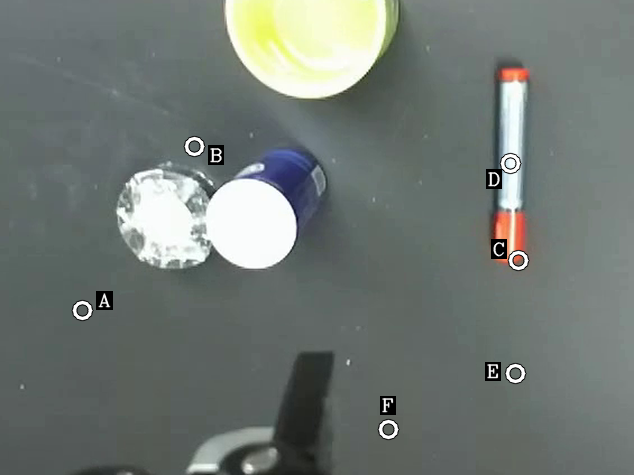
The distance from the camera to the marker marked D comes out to 537 mm.
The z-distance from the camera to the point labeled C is 568 mm.
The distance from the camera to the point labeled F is 629 mm.
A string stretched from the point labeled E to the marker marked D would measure 163 mm.
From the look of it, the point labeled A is 639 mm from the camera.
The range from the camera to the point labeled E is 596 mm.
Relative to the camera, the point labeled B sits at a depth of 583 mm.
